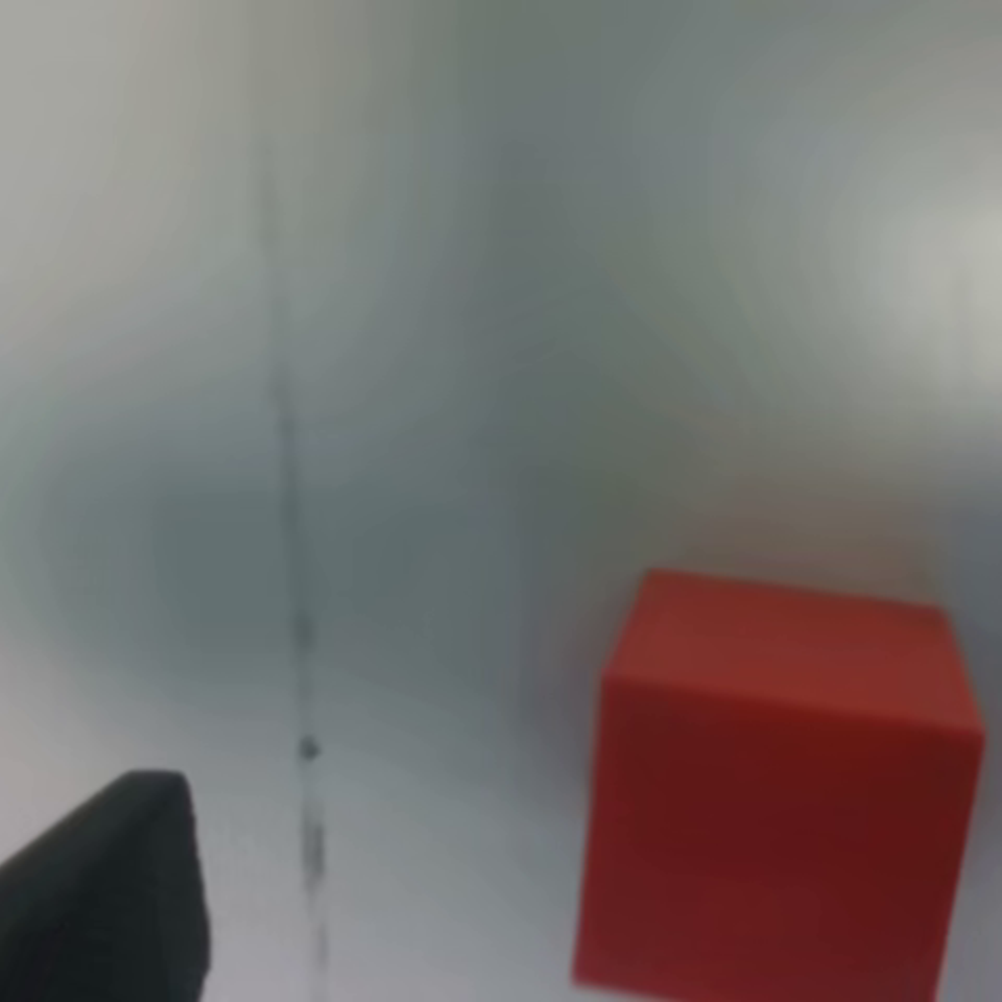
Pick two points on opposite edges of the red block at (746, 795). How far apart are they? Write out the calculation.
Actual span ≈ 4.5 cm
Edge pixels: (596, 774), (966, 826)
Apparent span = √((966 − 596)² + (826 − 774)²) = 374 px
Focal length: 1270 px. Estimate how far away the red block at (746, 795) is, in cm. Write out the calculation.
Distance from the camera = focal length × actual span ÷ apparent span = 1270 × 4.5 ÷ 374 = 15.3 cm
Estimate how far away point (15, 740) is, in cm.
21.6
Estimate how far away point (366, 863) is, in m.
0.21
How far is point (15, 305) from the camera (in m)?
0.19
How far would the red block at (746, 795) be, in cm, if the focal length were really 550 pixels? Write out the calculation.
Distance from the camera = focal length × actual span ÷ apparent span = 550 × 4.5 ÷ 374 = 6.6 cm
